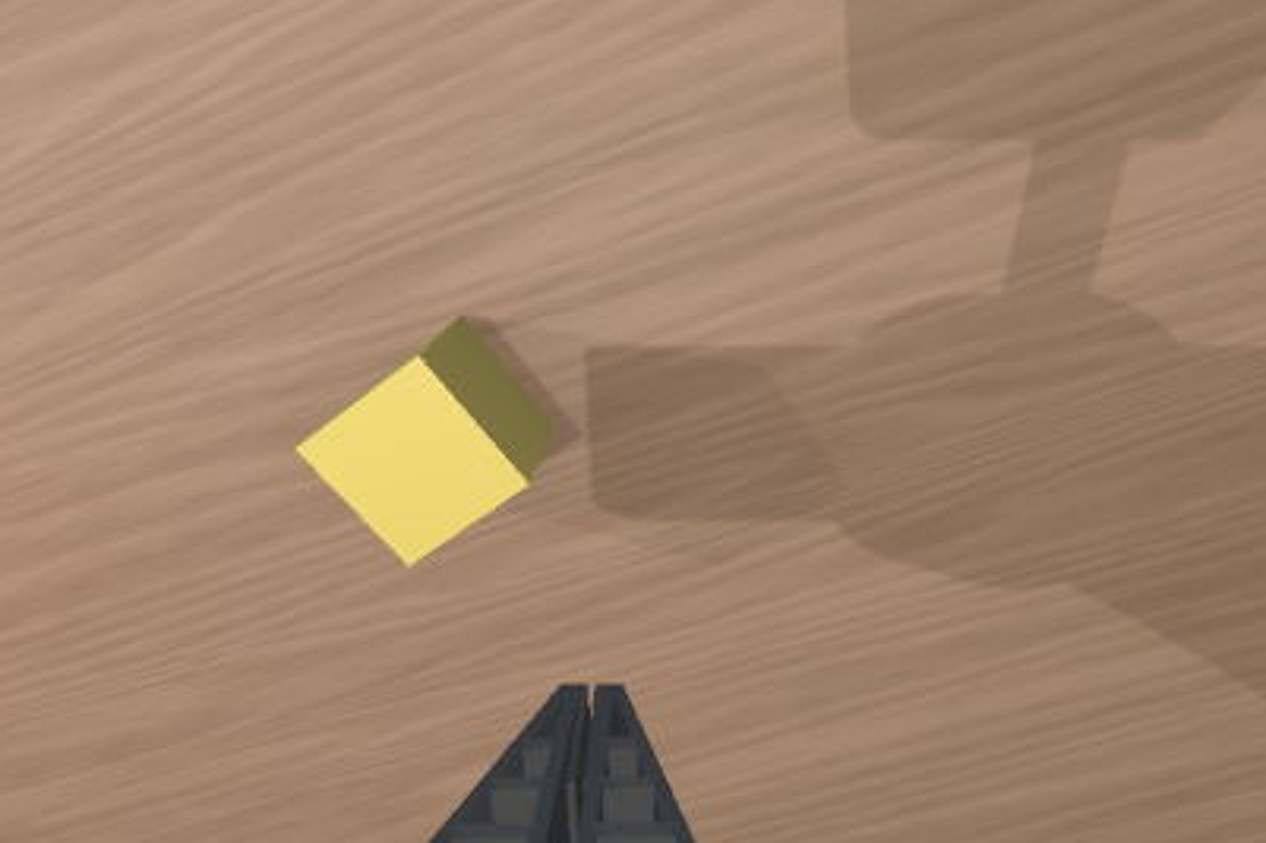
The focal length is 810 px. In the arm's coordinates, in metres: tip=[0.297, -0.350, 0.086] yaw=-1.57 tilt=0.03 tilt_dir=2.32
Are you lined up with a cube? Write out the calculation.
Cube: at (430, 443)
Going straight down, the gripper lands at: (641, 385)
Offset right in the image ≈ -0.050 m
Offset up in the image ≈ -0.001 m
Image right, in the arm's axes = (cos(yaw), sin(yaw)) = (cos(-1.57), sin(-1.57)) = (0.001, -1.000)
Image up, in the arm's axes = (-sin(yaw), cos(yaw)) = (1.000, 0.001)
Move = offset right * image right + offset up * image up = -0.050 * (0.001, -1.000) + (-0.001) * (1.000, 0.001) = (-0.001, 0.050) m
Goal = tip + move = (0.297, -0.350) + (-0.001, 0.050) = (0.296, -0.300) m
Distance to move = sqrt((-0.001)^2 + 0.050^2) = 0.050 m
Lined up (within 0.02 m)? 0.050 >= 0.02, so no
